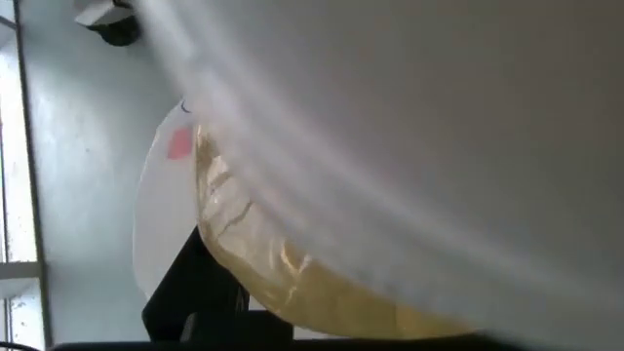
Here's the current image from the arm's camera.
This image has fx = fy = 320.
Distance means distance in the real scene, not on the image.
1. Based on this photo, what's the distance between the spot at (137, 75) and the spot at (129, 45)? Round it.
~0.2 m.
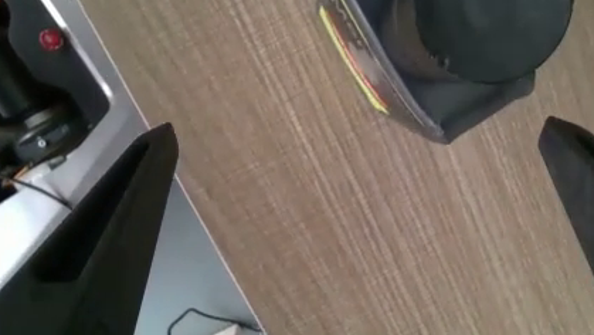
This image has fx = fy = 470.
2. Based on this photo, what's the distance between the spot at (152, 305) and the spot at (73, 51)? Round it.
~0.6 m.
